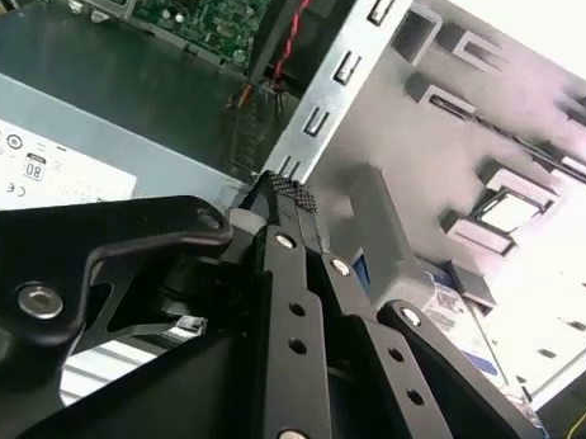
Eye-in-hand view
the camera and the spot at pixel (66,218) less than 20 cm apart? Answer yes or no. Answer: Yes.
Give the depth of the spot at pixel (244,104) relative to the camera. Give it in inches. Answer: 11.0 in, roughly.
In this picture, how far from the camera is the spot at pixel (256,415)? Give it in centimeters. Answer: Somewhere near 6.9 cm.
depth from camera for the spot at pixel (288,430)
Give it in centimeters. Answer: 6.9 cm or so.
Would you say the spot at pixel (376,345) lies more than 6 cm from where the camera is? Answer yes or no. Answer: Yes.
